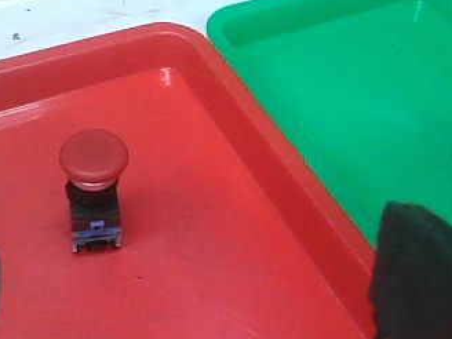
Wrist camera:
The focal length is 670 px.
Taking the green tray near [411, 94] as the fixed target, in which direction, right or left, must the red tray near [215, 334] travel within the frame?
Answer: right
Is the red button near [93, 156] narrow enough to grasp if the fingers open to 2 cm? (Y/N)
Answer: N
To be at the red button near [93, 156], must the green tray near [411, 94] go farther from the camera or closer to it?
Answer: closer
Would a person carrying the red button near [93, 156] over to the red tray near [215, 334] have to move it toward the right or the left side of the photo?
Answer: right
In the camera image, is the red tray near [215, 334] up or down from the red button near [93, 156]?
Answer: down
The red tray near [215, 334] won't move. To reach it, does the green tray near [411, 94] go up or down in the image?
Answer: down
